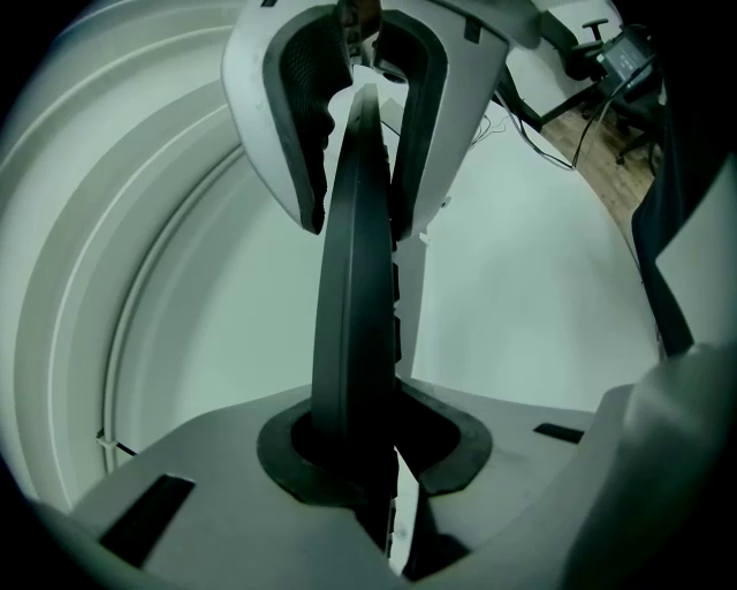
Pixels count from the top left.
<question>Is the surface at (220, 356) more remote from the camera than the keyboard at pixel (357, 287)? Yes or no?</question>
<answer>Yes</answer>
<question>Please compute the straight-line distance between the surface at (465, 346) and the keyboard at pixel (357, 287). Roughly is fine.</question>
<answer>42 cm</answer>
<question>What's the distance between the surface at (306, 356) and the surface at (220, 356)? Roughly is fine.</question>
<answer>31 cm</answer>
